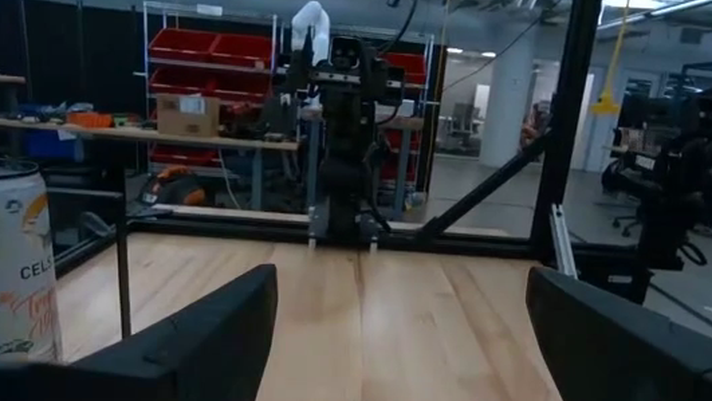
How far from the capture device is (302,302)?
0.553 metres

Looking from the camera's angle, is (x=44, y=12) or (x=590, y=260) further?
(x=44, y=12)

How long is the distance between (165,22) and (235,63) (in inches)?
30.54

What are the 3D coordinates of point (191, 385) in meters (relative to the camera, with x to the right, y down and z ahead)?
(-0.023, 0.026, 0.060)

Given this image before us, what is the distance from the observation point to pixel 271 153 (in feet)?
10.551

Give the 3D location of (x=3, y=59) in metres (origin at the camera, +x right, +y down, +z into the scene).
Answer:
(-2.932, -1.169, 3.752)

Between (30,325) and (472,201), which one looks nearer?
(30,325)

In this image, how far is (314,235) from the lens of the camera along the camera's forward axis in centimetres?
76.2

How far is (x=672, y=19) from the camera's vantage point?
14.969ft

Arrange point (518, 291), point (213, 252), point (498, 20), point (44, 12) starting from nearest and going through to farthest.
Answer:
point (518, 291), point (213, 252), point (44, 12), point (498, 20)

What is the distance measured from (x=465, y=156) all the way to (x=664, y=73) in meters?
2.329

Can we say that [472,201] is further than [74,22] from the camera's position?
No

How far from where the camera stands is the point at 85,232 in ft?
2.312

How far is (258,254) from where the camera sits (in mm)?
705

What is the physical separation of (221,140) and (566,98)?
232.6 cm

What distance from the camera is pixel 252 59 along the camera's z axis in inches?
159.59

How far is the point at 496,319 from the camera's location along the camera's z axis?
0.547 meters

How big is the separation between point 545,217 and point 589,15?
0.339 m

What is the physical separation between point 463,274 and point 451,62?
460.3 centimetres

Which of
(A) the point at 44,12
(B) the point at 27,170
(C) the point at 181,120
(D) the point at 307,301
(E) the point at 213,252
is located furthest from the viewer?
(A) the point at 44,12

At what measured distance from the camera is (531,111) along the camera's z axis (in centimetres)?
487.4

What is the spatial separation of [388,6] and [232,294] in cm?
506.7

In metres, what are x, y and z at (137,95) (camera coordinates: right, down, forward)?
(-2.012, -0.962, 4.106)
